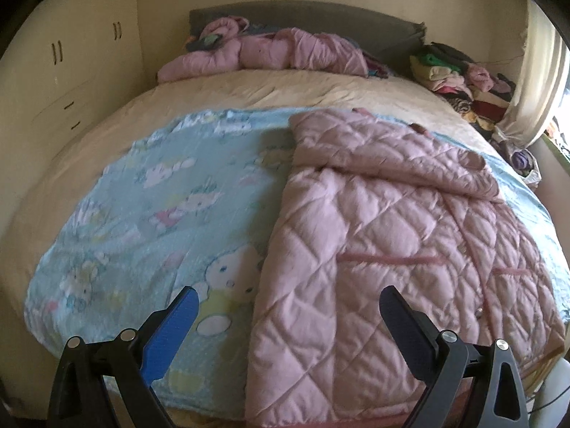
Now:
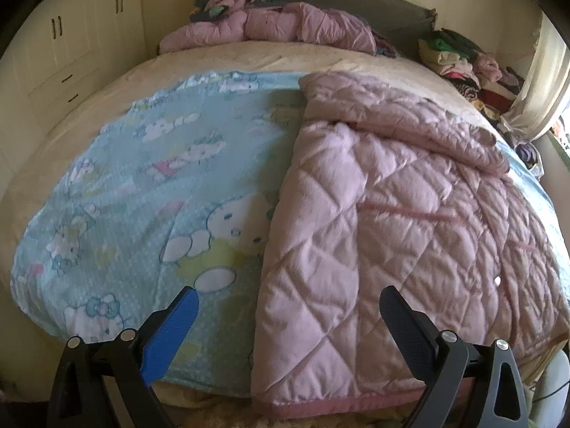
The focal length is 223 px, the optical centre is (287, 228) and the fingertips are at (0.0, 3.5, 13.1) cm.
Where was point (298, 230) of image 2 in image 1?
[282, 285]
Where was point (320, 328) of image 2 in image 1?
[301, 367]
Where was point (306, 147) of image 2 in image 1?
[292, 200]
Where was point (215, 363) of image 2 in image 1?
[216, 392]
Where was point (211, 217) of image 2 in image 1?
[208, 269]
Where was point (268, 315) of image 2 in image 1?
[257, 357]
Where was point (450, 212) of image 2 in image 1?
[430, 252]
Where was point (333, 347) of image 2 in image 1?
[313, 382]
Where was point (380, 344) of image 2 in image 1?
[354, 379]
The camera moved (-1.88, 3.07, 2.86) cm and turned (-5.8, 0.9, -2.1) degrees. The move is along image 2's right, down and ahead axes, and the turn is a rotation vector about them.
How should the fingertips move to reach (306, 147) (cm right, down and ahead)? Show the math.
Same point in image 1: (292, 200)
Lens distortion: too large to triangulate
Depth by eye: about 24.0 cm
Right of the camera: about 2.2 cm
Down from the camera: about -9.2 cm
Offset = (right, down, depth) - fingertips = (2.2, -9.2, 24.0) - (0.0, 3.5, 13.1) = (2.2, -12.7, 10.9) cm
Would the fingertips close on that exact spot? no
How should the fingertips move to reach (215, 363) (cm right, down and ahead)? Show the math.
Same point in image 1: (216, 392)
Lens distortion: too large to triangulate
Depth by eye: about 14.5 cm
Right of the camera: about -5.7 cm
Down from the camera: about 10.6 cm
Offset = (right, down, depth) - fingertips = (-5.7, 10.6, 14.5) - (0.0, 3.5, 13.1) = (-5.7, 7.1, 1.4) cm
Would the fingertips close on that exact spot? no
